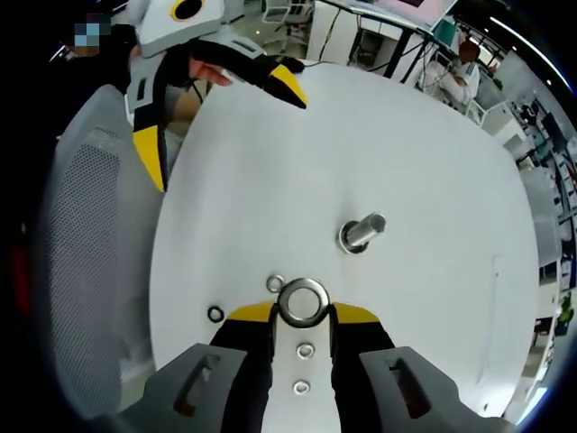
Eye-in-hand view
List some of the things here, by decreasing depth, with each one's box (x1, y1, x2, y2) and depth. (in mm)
- white desk: [150, 64, 538, 433], 229 mm
- small silver metal ring: [266, 274, 285, 293], 185 mm
- metal peg with base: [337, 213, 386, 254], 172 mm
- small silver metal ring: [297, 343, 315, 360], 165 mm

